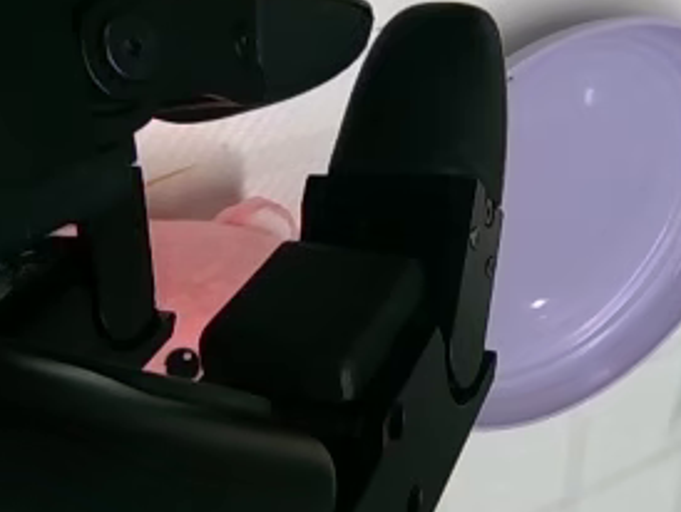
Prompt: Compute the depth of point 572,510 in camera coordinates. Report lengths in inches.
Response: 21.9 in

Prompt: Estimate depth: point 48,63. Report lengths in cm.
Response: 8.4 cm

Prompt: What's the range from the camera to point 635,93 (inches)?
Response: 15.8 in

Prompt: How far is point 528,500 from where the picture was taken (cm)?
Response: 53.0 cm

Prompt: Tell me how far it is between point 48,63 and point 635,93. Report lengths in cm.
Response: 35.3 cm

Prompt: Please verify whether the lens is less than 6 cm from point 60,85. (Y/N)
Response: N

